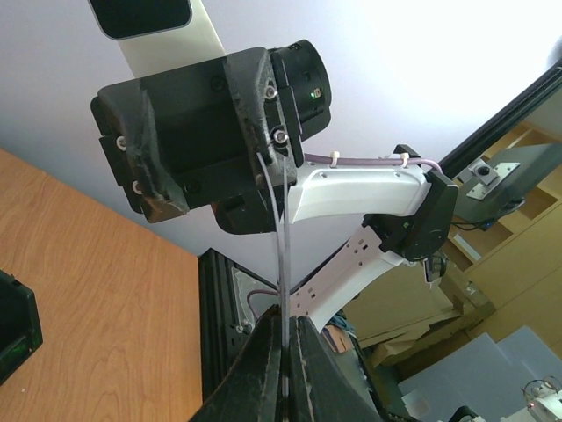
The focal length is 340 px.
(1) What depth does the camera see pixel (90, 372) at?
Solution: 405 mm.
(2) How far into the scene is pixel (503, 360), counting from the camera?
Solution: 2550 mm.
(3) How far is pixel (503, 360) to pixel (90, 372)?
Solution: 3021 mm.
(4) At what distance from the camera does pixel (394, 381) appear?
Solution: 3129 mm.
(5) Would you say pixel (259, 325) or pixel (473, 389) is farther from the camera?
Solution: Pixel (473, 389).
